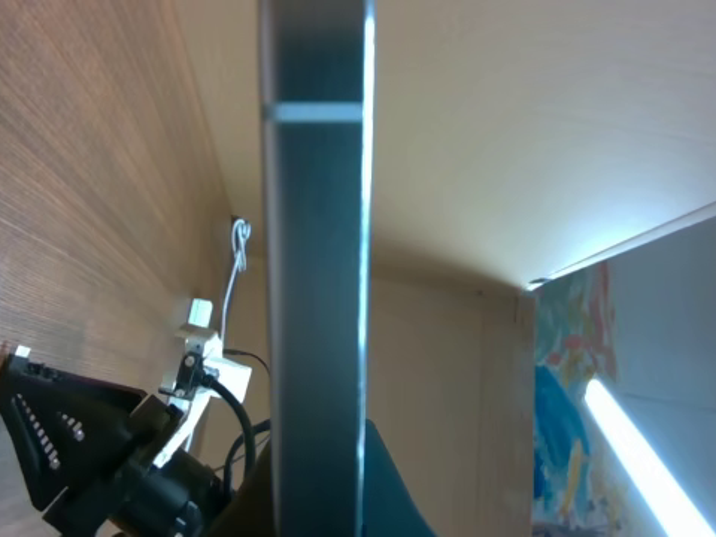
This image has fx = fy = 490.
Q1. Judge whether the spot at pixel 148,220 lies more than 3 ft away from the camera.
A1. no

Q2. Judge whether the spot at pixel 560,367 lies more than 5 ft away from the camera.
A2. yes

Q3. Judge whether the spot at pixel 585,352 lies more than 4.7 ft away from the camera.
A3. yes

